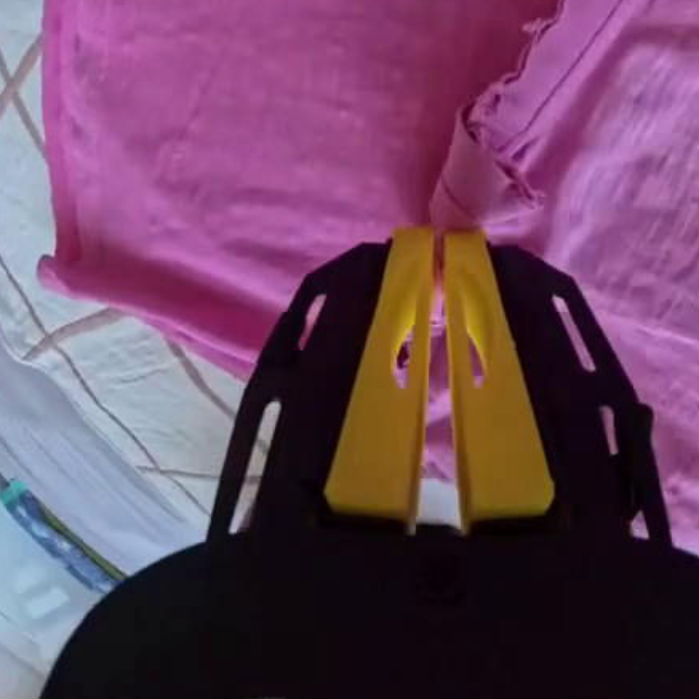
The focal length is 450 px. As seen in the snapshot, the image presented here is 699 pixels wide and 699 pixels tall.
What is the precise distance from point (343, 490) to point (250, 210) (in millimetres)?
185

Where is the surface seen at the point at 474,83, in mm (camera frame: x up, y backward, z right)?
(101, -148, 47)

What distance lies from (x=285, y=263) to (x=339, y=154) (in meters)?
0.068

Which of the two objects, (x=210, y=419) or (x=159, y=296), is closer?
(x=159, y=296)

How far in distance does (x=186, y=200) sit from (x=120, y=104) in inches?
2.84

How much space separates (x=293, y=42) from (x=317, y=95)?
1.04 inches

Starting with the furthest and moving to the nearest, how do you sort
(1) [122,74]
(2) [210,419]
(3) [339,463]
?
(2) [210,419] > (1) [122,74] > (3) [339,463]

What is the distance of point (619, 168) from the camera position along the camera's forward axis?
14.2 cm

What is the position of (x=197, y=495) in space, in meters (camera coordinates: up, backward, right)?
(-0.170, -0.502, -0.174)

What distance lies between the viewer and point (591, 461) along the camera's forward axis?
0.220ft

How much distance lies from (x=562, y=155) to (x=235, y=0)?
16.2 cm

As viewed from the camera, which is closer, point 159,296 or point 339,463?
point 339,463

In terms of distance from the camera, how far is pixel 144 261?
273 millimetres

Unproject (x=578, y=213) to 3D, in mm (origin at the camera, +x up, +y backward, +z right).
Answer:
(53, -161, 93)

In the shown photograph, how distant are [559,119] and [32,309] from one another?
50.7cm

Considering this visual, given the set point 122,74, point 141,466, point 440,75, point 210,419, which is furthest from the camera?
point 141,466

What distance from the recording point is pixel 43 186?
29.7cm

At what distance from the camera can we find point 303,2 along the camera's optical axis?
0.497 feet

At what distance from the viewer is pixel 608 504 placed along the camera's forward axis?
62 millimetres

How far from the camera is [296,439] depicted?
0.255 ft

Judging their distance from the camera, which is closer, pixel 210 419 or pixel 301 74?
pixel 301 74

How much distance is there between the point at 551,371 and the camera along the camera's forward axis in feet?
0.262

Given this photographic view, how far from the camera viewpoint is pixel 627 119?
0.129m
